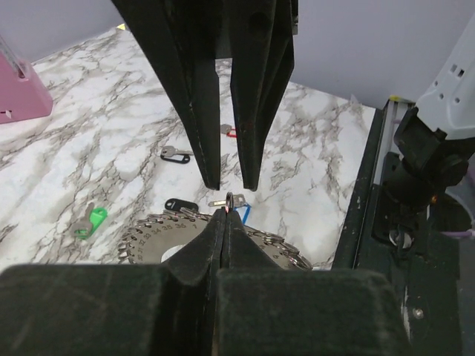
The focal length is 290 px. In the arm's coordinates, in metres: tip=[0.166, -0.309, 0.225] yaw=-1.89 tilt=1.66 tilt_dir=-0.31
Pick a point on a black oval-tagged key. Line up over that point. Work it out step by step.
Black oval-tagged key: at (174, 204)
Spot straight below the gripper: (216, 341)
Offset right in the image ≈ -0.069 m
Offset up in the image ≈ 0.171 m
Image right, in the arm's axes = (cos(yaw), sin(yaw)) = (cos(-1.89), sin(-1.89)) = (-0.314, -0.949)
Image up, in the arm's axes = (-sin(yaw), cos(yaw)) = (0.949, -0.314)
Move = offset right × image right + offset up × image up = -0.069 × (-0.314, -0.949) + 0.171 × (0.949, -0.314) = (0.184, 0.012) m
Target = tip + move = (0.166, -0.309) + (0.184, 0.012) = (0.350, -0.297) m
Distance to move = √(0.184² + 0.012²) = 0.184 m
Lined up already (within 0.02 m)? 0.184 ≥ 0.02, so no
